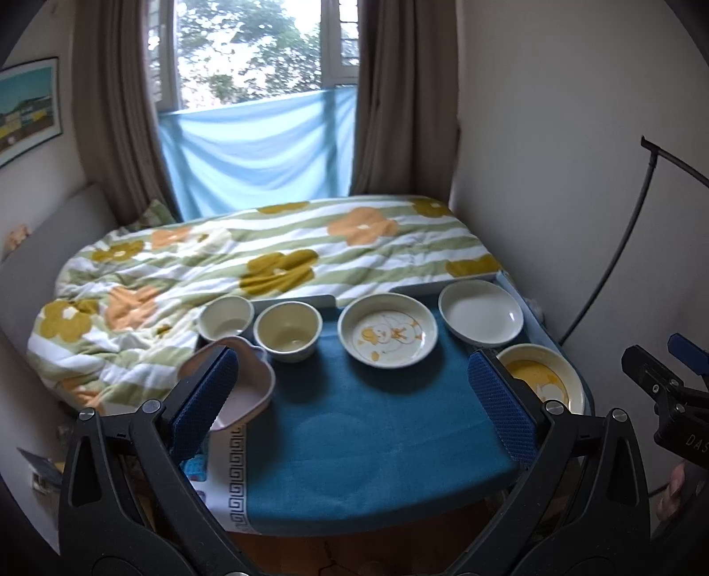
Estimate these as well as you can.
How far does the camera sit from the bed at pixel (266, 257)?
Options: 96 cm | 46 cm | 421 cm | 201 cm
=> 96 cm
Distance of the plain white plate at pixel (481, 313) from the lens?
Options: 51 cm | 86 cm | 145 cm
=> 51 cm
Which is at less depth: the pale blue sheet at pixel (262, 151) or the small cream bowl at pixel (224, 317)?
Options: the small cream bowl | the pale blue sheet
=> the small cream bowl
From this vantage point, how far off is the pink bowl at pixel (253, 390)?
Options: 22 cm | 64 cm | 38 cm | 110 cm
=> 38 cm
